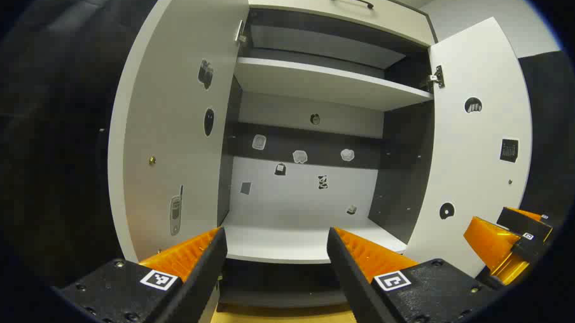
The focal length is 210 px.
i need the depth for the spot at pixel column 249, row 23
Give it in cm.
Depth: 42.5cm.

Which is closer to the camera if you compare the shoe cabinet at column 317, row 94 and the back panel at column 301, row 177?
Should be the shoe cabinet.

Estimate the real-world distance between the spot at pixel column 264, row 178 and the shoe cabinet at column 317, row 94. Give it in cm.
Close to 35.0cm.

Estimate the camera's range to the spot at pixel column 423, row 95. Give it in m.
About 0.403m from the camera.

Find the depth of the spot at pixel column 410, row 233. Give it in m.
Around 0.423m.

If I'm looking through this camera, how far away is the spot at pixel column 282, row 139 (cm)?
It's 65.6cm away.

